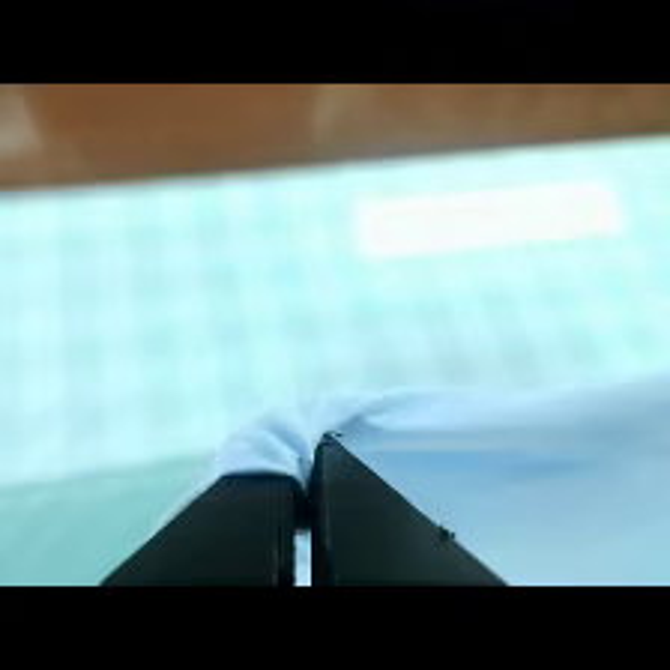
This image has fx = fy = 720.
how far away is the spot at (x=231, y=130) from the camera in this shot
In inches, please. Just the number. 33.2
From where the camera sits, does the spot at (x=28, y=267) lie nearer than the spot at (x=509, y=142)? yes
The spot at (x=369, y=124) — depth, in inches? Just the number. 34.6
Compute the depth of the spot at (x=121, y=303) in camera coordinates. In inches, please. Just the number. 30.1
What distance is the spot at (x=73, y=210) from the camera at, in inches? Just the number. 32.1
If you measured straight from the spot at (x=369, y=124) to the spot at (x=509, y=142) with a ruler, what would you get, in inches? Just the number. 7.7
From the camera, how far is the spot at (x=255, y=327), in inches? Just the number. 30.3
